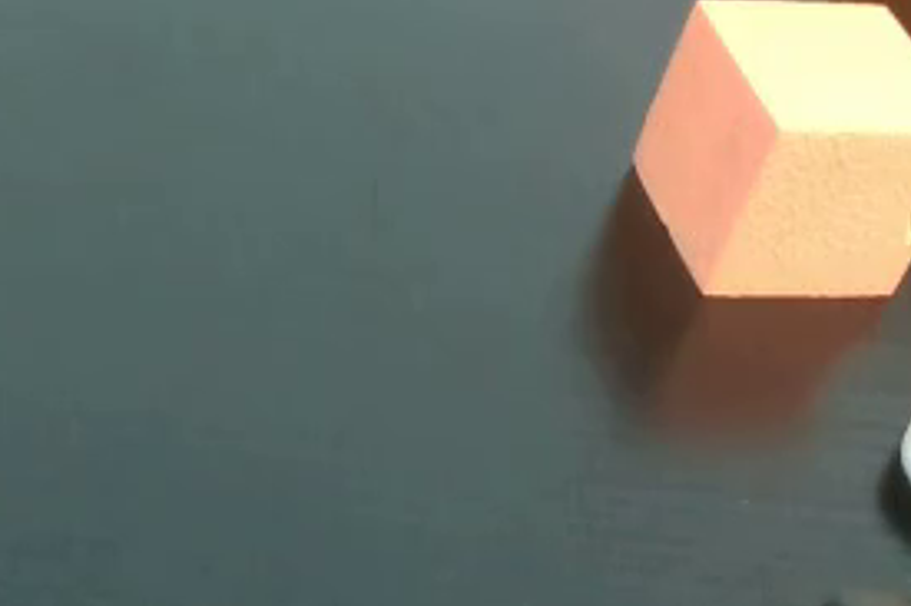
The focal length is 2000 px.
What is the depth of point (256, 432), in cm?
30.3
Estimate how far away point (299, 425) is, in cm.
30.6
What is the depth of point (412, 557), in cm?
28.9
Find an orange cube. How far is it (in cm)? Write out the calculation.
Pixel: (800, 124)
Opposite edges: (806, 4), (806, 296)
Size in pixels = 296 - 4 = 292 px
Physical size ≈ 5.1 cm
Distance from the camera = focal length * physical size / size in pixels = 2000 * 5.1 / 292 = 34.9 cm
